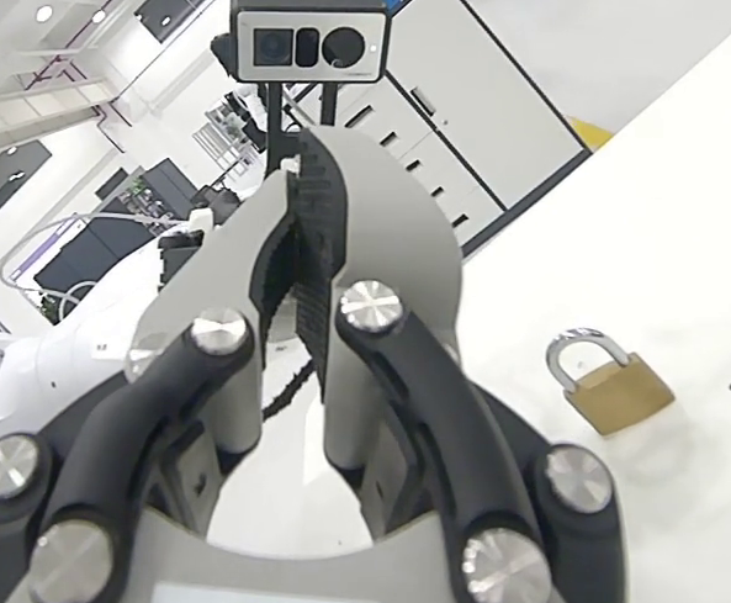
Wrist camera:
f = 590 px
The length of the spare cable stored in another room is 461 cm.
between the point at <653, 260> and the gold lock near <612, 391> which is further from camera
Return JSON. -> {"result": "point at <653, 260>"}
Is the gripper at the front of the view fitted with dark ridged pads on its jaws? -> Yes, the gripper's jaws have dark ridged pads.
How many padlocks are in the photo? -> One padlock
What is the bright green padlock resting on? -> The padlock is not green but brass-coloured, and it rests on a white surface.
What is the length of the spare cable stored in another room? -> The spare cable is 461 cm long.
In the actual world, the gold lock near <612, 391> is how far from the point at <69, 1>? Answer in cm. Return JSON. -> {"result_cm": 618.0}
